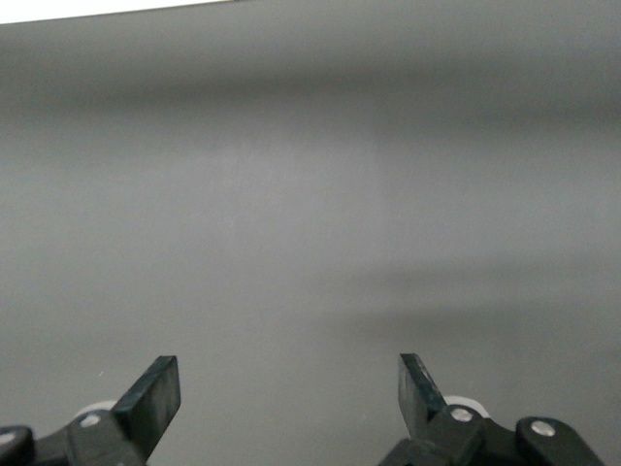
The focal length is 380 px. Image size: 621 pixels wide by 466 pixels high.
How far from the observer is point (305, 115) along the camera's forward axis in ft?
1.65

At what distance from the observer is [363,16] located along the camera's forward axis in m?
0.49

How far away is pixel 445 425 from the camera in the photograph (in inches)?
3.96

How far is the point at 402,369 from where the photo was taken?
5.63 inches

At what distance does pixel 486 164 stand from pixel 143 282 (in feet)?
1.64

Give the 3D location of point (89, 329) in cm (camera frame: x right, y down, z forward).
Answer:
(-32.7, 13.5, 54.6)

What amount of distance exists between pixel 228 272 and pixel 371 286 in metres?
0.20

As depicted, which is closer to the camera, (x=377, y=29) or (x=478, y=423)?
(x=478, y=423)

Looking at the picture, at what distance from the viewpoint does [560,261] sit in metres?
0.50

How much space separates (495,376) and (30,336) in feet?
2.21

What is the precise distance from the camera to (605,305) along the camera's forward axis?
49.8 centimetres

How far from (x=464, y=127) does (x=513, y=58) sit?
10.6 centimetres

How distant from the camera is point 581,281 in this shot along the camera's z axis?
0.50 meters

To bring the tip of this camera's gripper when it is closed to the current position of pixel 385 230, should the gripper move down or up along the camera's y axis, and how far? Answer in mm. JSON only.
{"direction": "up", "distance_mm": 71}

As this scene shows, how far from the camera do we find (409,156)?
1.639 feet

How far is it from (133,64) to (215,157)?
0.17m

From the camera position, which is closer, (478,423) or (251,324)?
(478,423)

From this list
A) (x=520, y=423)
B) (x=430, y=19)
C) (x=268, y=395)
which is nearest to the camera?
(x=520, y=423)

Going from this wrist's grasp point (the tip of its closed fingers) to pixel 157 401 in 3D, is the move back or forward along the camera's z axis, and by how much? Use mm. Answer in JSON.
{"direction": "back", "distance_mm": 33}

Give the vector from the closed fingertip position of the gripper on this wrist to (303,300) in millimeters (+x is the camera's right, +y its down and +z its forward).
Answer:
(-4, 25, 358)

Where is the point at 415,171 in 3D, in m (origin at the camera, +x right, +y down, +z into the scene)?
(0.136, -0.088, 0.500)

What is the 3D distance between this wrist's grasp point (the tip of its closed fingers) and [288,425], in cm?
42.8

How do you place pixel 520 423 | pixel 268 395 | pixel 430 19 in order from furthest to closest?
pixel 268 395 → pixel 430 19 → pixel 520 423

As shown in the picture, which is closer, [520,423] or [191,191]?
[520,423]

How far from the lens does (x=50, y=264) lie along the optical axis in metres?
0.54

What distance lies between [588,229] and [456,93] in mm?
250

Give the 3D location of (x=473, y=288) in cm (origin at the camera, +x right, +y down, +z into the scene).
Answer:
(21.7, 7.0, 50.7)
